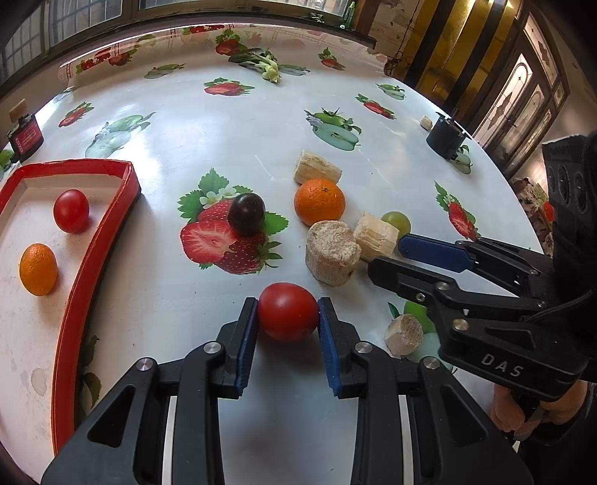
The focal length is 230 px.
the red tomato at x=287, y=312 to the red tray at x=127, y=186 dist (centimetres): 12.9
estimated depth of the red tomato at x=287, y=312 (centimetres): 10.2
camera depth of the red tray at x=127, y=186 (centimetres): 12.3
the spot at pixel x=195, y=287 z distance from camera (centimetres): 12.8
camera depth of the spot at pixel x=145, y=395 (centimetres): 4.9
the spot at pixel x=121, y=162 depth value (centimetres): 12.7
less depth (the spot at pixel x=373, y=76 vs the spot at pixel x=136, y=324): spot at pixel x=136, y=324
